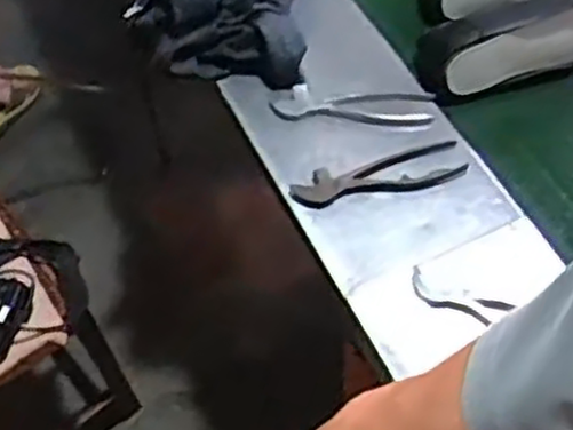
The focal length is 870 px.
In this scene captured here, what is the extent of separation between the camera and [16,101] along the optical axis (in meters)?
2.021

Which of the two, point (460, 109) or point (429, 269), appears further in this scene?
point (460, 109)

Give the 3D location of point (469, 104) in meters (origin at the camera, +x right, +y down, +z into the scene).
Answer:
(0.228, -0.138, 1.081)

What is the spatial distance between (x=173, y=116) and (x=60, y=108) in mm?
456

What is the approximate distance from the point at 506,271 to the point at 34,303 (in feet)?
2.172

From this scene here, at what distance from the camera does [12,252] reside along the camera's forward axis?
1.287 m

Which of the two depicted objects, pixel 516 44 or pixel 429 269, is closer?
pixel 429 269

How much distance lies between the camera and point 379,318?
0.894 metres

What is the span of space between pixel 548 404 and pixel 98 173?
1.575 meters

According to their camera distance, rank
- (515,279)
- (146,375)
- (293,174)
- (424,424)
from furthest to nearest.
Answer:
(146,375)
(293,174)
(515,279)
(424,424)

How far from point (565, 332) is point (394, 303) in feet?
1.853

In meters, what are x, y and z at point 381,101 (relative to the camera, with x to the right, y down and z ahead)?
(0.116, -0.139, 1.060)

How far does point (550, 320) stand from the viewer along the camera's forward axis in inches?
13.58

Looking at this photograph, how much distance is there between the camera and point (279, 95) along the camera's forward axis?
108.1 centimetres

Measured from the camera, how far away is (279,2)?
3.557ft

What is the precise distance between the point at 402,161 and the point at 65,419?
812mm

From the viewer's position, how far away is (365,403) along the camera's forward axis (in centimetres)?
43.6

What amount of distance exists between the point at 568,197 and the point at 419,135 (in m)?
0.187

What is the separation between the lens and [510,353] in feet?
1.172

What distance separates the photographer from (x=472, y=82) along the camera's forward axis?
1081mm

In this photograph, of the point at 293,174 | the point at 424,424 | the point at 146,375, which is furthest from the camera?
the point at 146,375

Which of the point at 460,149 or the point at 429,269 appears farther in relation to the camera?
the point at 460,149

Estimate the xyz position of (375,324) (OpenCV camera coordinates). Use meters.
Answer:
(0.091, 0.111, 0.891)
